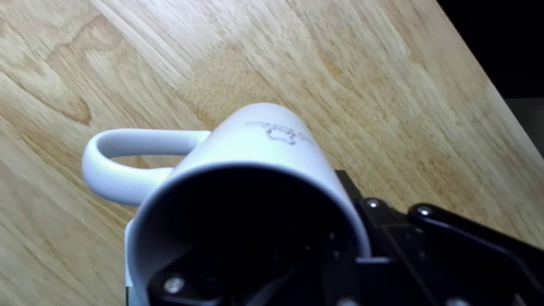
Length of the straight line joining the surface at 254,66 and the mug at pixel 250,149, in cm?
about 13.9 cm

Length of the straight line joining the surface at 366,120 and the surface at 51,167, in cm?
about 23.5 cm

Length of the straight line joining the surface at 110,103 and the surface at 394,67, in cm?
about 21.0 cm

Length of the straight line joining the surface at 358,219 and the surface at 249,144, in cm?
about 4.4 cm

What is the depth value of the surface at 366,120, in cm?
about 24.0 cm

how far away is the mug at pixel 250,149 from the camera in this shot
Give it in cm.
about 10.3 cm

